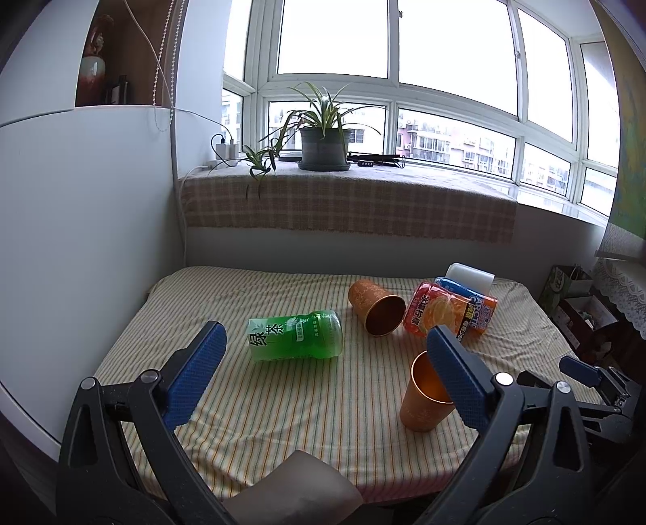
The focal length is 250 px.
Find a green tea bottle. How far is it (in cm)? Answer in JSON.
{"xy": [296, 337], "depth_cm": 29.2}
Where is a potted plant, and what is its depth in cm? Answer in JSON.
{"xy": [325, 141], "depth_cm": 59.5}
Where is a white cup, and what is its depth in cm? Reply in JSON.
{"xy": [472, 277], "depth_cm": 40.4}
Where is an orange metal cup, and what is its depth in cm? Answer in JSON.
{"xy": [422, 408], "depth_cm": 19.3}
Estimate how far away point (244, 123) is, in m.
1.101
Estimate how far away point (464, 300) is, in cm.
31.9
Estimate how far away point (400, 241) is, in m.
0.598
